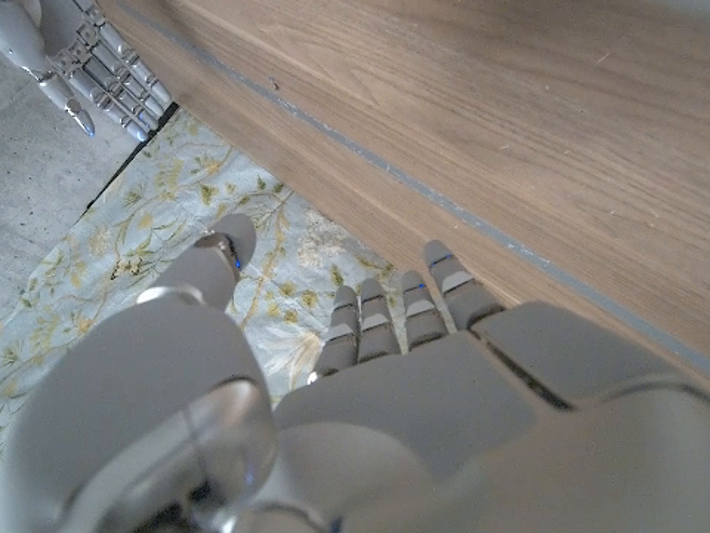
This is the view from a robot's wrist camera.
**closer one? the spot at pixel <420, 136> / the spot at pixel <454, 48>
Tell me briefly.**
It looks like the spot at pixel <454, 48> is nearer.

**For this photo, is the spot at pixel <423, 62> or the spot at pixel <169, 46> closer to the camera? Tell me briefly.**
The spot at pixel <423, 62> sits closer.

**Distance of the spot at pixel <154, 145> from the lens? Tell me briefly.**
0.822 metres or so.

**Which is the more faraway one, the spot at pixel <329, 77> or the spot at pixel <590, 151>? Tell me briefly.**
The spot at pixel <329, 77> is the farther one.

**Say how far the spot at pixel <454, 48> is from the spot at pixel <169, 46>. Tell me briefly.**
Best guess: 0.562 metres.

